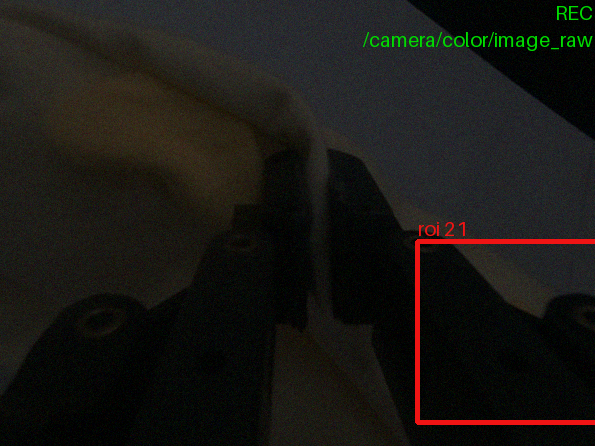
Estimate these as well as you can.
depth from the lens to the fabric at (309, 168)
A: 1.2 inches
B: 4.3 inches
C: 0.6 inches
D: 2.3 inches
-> B
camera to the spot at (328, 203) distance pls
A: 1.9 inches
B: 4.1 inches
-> B
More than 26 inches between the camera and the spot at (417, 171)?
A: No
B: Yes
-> A
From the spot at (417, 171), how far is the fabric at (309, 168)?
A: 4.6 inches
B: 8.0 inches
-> B
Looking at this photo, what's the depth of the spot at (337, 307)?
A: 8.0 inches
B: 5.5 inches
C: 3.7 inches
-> C
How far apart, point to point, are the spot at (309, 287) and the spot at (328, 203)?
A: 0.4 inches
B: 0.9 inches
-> B
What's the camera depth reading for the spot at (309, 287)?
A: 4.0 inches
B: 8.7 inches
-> A
